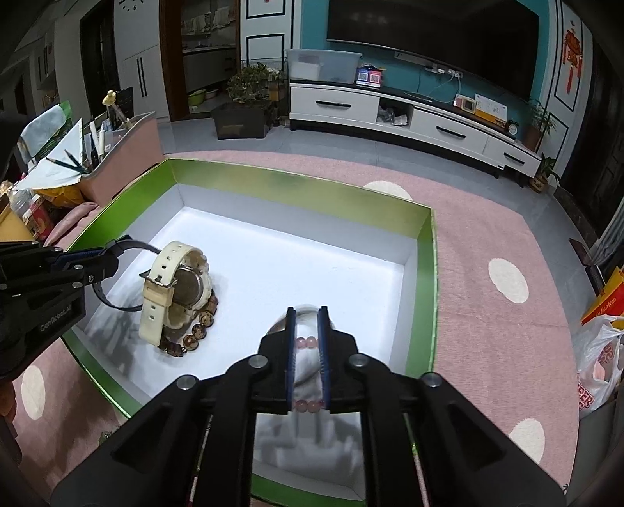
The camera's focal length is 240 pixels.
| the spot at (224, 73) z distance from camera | 262.1 centimeters |
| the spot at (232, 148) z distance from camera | 141.5 centimeters |
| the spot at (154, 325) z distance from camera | 13.1 centimeters |
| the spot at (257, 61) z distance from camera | 144.1 centimeters |
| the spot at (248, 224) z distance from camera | 25.5 centimeters |
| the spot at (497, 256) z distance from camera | 24.1 centimeters |
